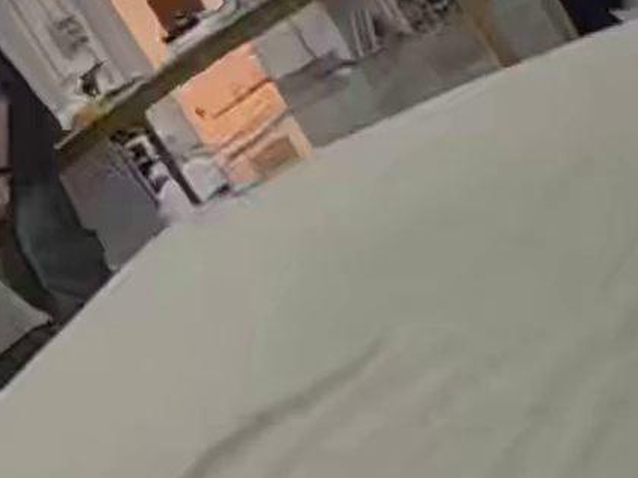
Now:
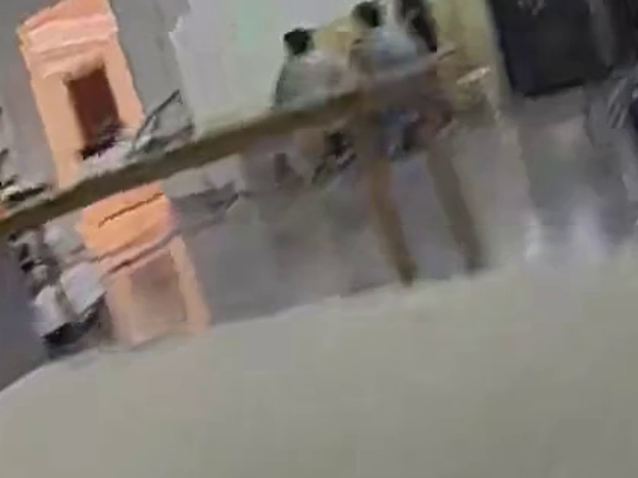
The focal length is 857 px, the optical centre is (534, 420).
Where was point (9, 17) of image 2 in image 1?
out of view
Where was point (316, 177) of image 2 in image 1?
[417, 28]
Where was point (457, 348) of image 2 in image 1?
[565, 99]
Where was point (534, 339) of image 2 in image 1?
out of view
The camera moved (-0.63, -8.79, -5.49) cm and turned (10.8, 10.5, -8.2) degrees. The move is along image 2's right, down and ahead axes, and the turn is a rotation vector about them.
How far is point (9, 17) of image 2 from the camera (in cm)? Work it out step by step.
Same point in image 1: out of view, so can't triangulate
Depth by eye ~ 649.9 cm
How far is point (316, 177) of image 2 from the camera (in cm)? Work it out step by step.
Same point in image 1: (417, 28)
Lens distortion: too large to triangulate
Depth by eye ~ 692.8 cm
